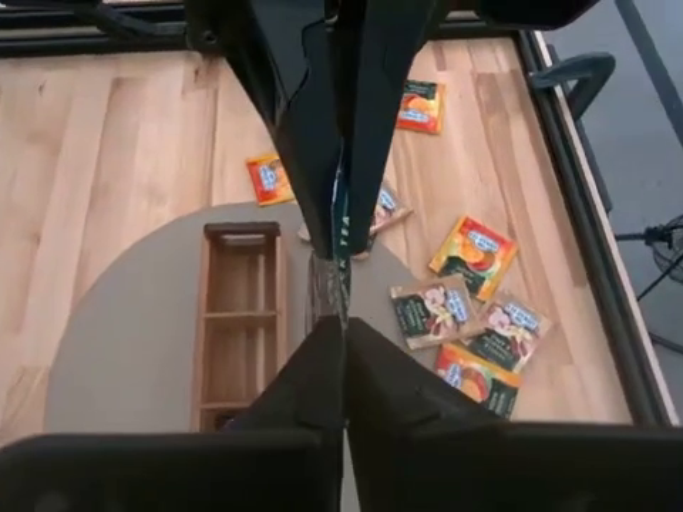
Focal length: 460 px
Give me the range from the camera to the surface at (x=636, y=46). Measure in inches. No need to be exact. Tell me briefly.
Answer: The scene depth at the surface at (x=636, y=46) is 74 inches.
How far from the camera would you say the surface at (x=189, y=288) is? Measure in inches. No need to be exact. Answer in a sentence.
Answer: The distance between the lens and the surface at (x=189, y=288) is 18 inches.
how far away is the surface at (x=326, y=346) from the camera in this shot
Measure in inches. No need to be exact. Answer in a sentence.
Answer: The distance between the lens and the surface at (x=326, y=346) is 3 inches.
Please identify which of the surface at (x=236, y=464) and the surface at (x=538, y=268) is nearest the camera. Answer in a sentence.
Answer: Out of the surface at (x=236, y=464) and the surface at (x=538, y=268), closest to the camera is the surface at (x=236, y=464).
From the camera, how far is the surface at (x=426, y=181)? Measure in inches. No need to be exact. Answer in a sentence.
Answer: Looking through the camera, the surface at (x=426, y=181) is about 21 inches away.
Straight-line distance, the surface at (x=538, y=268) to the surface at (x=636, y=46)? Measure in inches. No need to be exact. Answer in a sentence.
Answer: The actual distance between the surface at (x=538, y=268) and the surface at (x=636, y=46) is close to 73 inches.
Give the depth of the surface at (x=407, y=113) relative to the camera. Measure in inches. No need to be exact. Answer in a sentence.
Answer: The distance from the camera to the surface at (x=407, y=113) is 22 inches.
